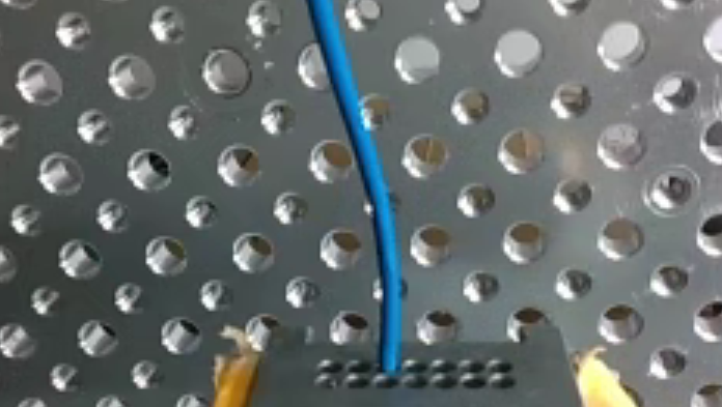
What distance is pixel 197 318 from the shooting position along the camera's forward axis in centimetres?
21.6

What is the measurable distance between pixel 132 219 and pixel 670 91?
0.118 m

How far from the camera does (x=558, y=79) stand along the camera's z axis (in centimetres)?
18.8

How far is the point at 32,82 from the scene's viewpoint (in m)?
0.205

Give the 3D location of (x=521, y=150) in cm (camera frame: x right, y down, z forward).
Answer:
(3.4, -1.1, 19.6)

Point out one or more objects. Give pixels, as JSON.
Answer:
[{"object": "blue cable", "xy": [359, 132]}]

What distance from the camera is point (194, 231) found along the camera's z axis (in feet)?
0.686

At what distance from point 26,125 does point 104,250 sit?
3.1 centimetres

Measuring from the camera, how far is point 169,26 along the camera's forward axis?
0.644 feet

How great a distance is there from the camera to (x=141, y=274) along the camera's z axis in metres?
0.214

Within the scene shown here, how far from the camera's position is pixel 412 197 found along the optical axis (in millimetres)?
200

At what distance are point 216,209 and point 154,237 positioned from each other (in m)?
0.016

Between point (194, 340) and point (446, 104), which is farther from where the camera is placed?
point (194, 340)

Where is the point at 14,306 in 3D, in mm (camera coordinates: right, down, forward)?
(-81, 24, 222)

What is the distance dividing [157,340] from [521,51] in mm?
106

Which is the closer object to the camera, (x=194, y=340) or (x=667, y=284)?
(x=667, y=284)

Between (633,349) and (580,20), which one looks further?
(633,349)

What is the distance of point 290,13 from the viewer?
0.191 m
